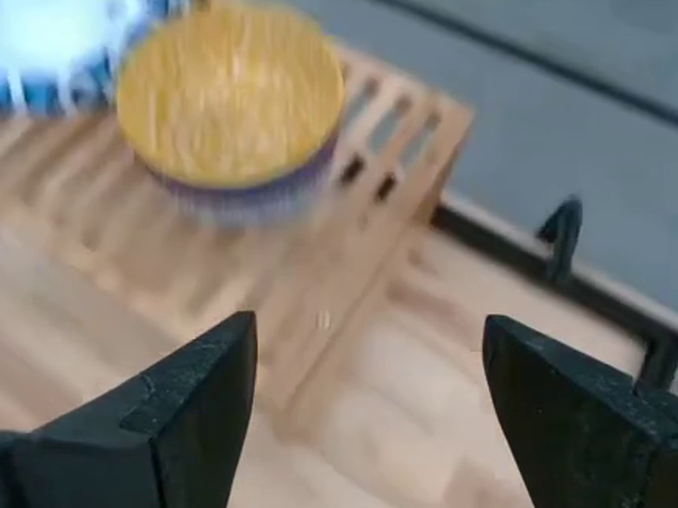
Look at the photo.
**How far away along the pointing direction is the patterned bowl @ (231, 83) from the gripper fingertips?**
~19.5 cm

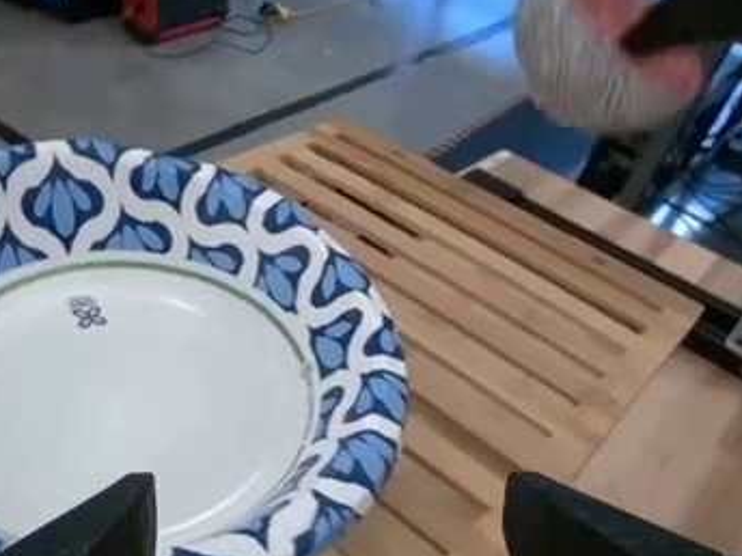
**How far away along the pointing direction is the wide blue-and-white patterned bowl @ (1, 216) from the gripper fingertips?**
~15.8 cm

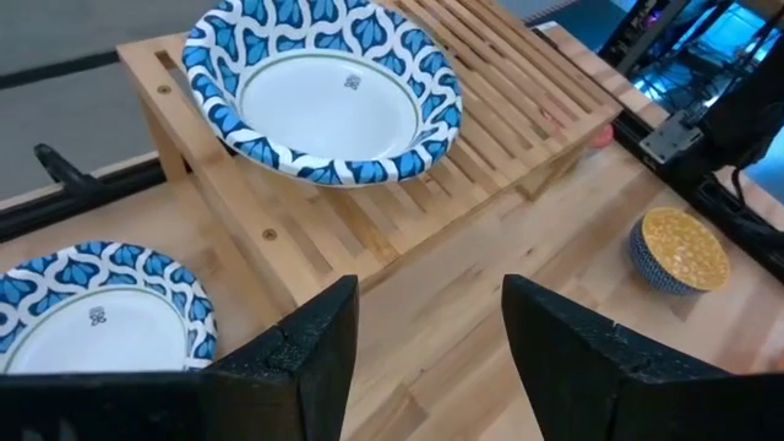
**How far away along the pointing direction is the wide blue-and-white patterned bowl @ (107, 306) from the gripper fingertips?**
~20.4 cm

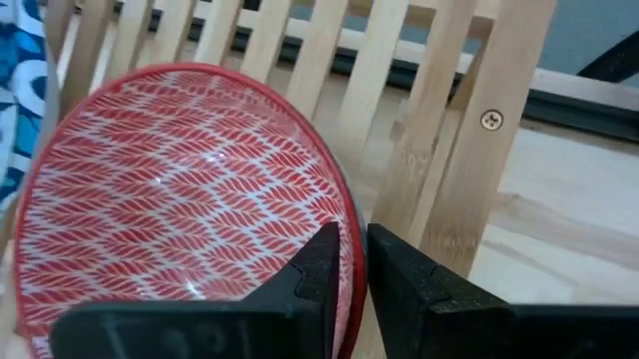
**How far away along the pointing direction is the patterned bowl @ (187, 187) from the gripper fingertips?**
~3.5 cm

